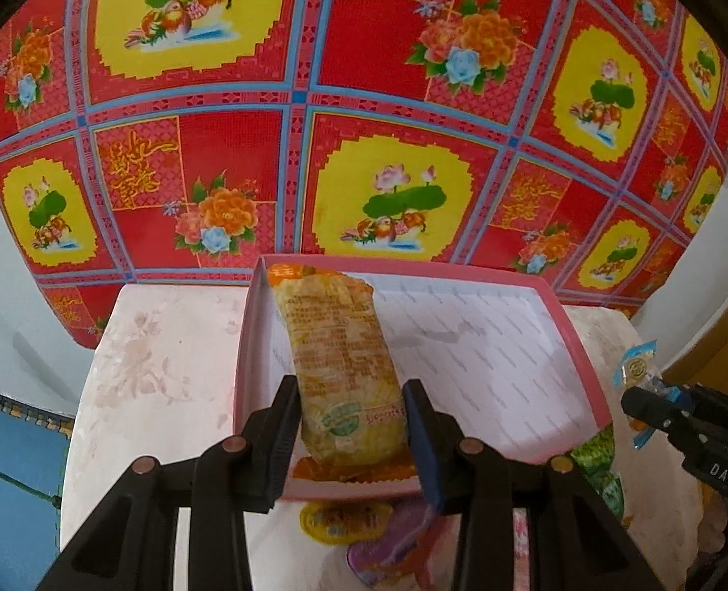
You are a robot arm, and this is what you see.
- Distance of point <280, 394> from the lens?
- 10.2 centimetres
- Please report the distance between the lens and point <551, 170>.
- 20.5 centimetres
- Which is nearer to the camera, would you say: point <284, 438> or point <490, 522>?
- point <490, 522>
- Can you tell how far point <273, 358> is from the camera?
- 20.5 centimetres
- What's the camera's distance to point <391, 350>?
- 23.1 centimetres
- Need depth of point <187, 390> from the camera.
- 17.6 centimetres
